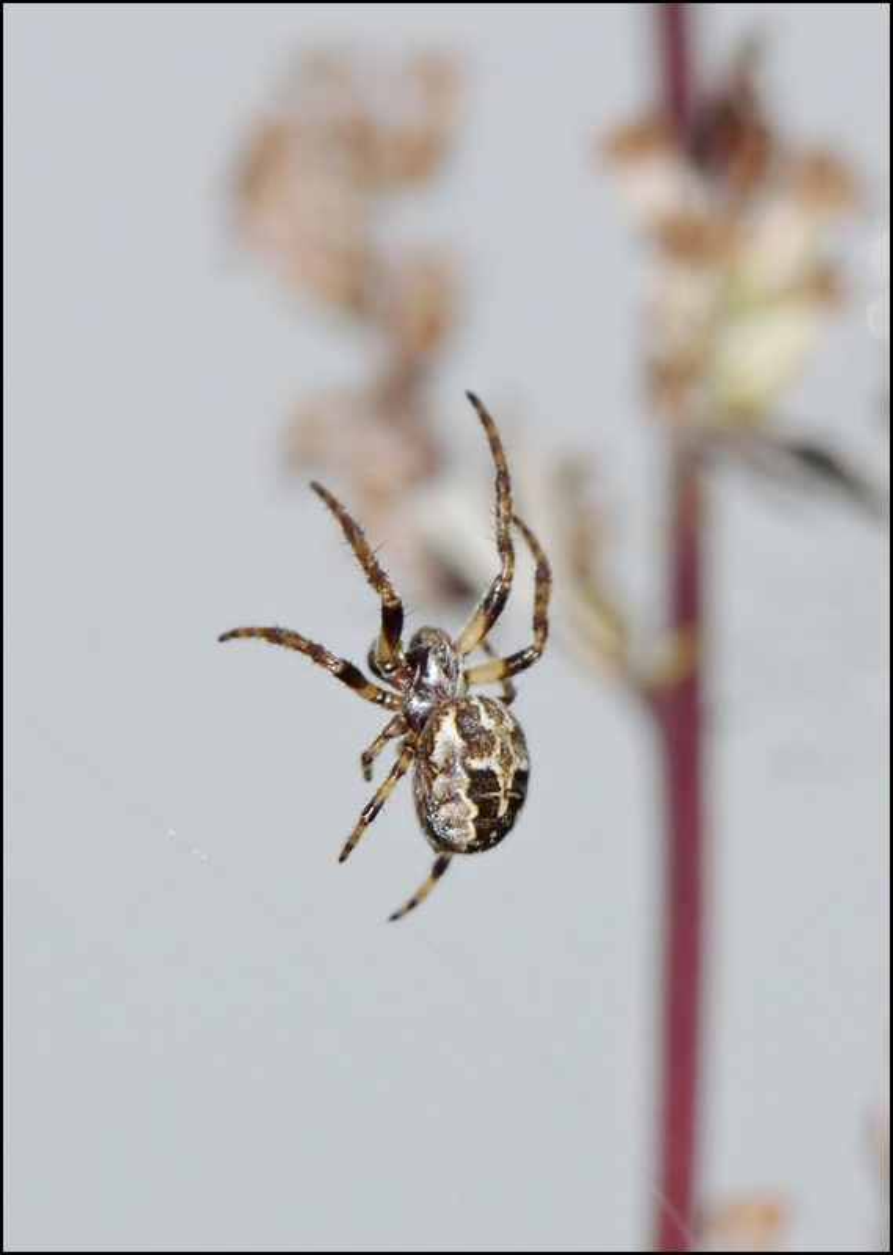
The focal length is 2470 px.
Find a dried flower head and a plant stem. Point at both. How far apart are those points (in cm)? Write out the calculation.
Dried flower head: at (358, 273), depth ≈ 10.3 cm
Plant stem: at (678, 879), depth ≈ 10.0 cm
Gap across the image ≈ 2.8 cm
Depth gap = 10.3 - 10.0 = 0.3 cm
Straight-line distance = √(gap across the image² + depth gap²) = √(2.8² + 0.3²) = 2.8 cm
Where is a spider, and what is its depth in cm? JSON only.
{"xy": [441, 698], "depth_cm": 10.8}
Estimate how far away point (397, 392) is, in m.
0.104
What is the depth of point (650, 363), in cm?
10.0
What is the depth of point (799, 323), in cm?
9.9
